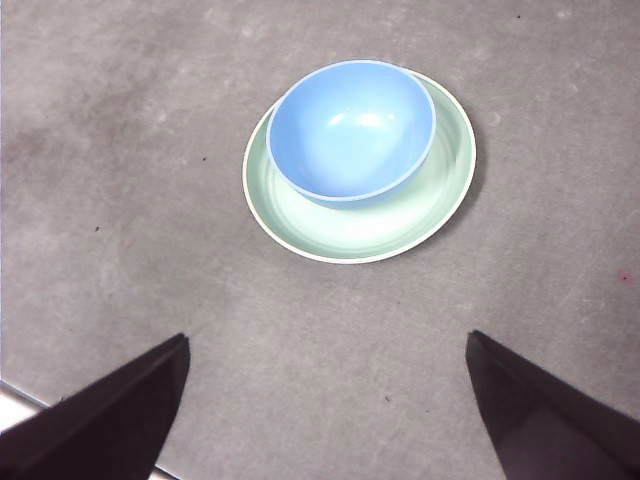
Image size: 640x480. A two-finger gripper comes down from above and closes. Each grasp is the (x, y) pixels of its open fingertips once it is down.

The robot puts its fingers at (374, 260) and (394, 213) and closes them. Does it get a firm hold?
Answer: No

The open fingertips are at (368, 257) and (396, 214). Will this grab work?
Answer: No

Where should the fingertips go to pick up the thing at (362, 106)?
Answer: [[385, 121], [425, 79]]

